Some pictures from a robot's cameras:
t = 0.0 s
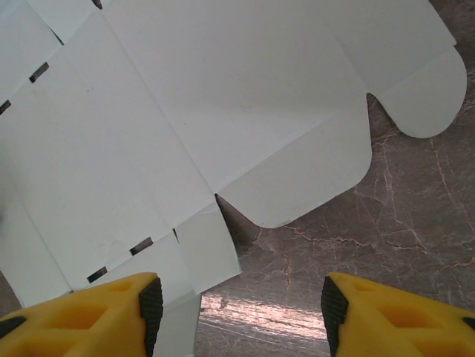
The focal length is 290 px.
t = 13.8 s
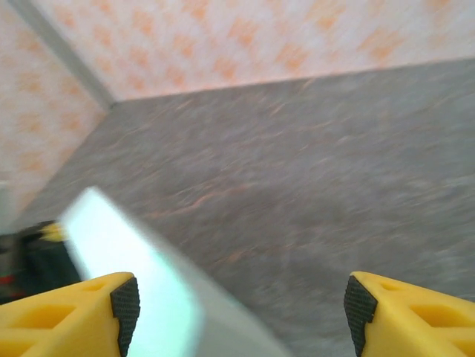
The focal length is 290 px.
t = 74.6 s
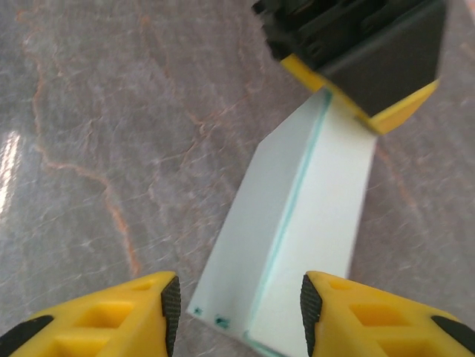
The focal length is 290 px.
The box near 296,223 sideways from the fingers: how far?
right by 2.6cm

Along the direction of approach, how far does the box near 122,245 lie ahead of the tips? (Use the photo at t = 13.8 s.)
6.5cm

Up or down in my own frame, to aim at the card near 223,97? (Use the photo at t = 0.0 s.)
up

